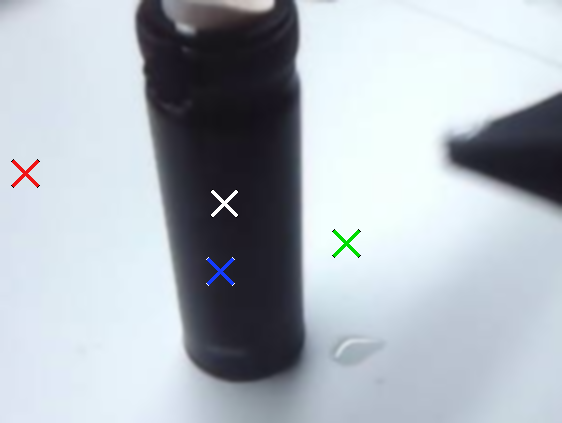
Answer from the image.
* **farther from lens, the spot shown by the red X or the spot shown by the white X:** The spot shown by the red X.
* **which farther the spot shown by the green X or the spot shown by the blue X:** The spot shown by the green X.
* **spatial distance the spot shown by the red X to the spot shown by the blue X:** 8.9 inches.
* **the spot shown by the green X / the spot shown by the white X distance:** 6.5 inches.
